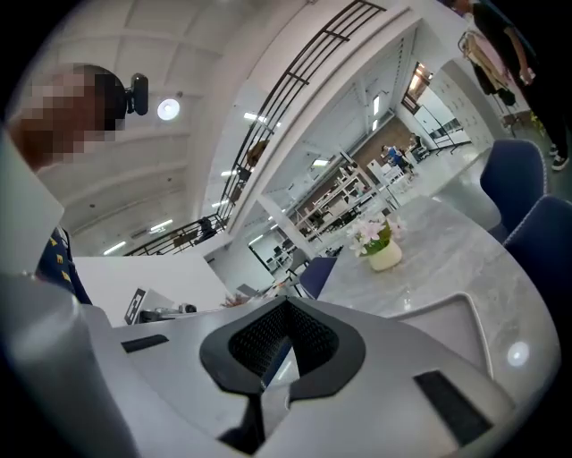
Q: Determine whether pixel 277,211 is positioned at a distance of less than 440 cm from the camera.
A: Yep.
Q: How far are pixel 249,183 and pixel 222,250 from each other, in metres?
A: roughly 3.349 m
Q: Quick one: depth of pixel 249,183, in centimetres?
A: Roughly 322.6 cm from the viewpoint.
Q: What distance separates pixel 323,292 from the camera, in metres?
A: 0.623 m or so.
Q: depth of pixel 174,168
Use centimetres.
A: 425.5 cm or so.
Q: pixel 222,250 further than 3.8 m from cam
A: Yep.
